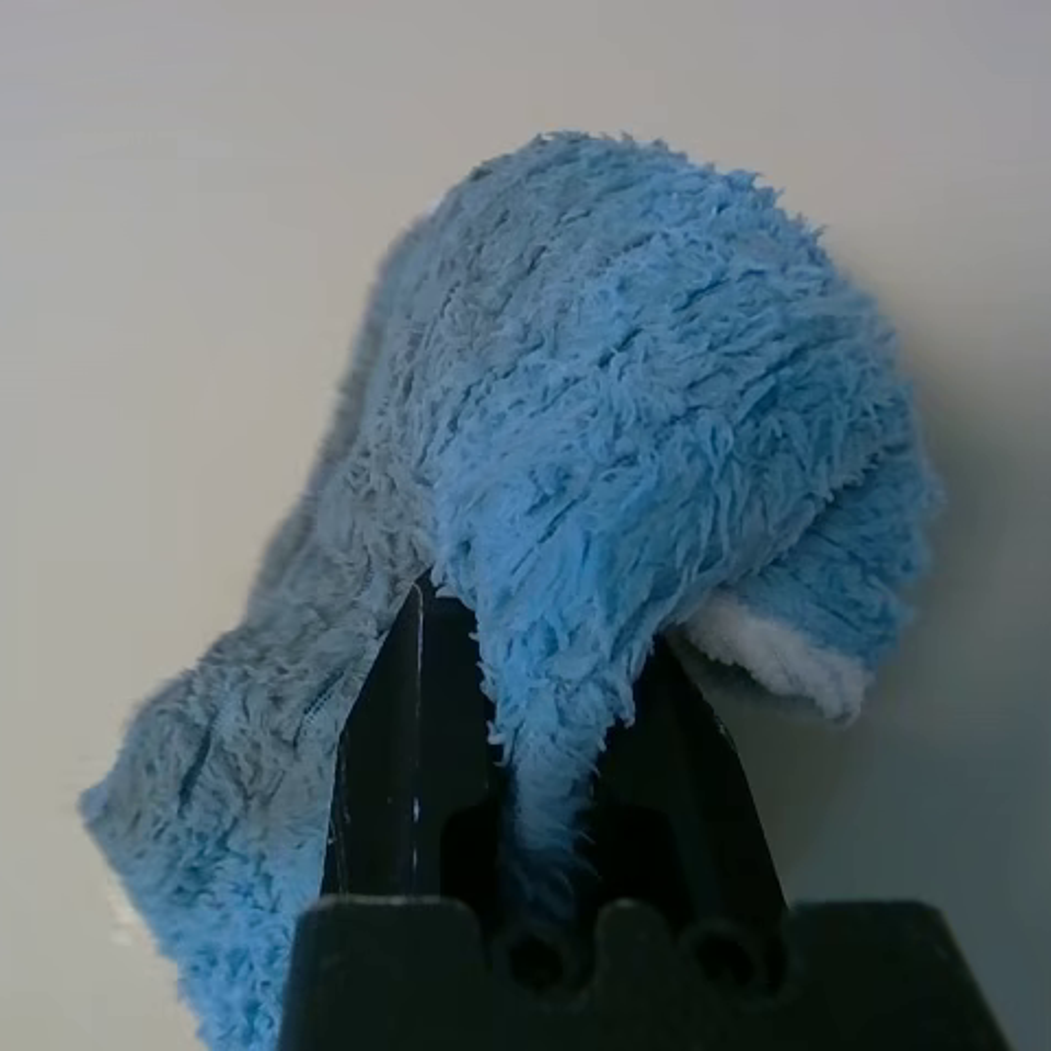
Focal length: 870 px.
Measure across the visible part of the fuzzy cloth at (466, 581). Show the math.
Actual size ~ 12.7 cm
Edges: (97, 840), (870, 299)
Size in the image = sqrt((870 - 97)**2 + (840 - 299)**2) = 944 px
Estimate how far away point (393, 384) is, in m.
0.122
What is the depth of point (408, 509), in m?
0.117
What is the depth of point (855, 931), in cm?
6.1
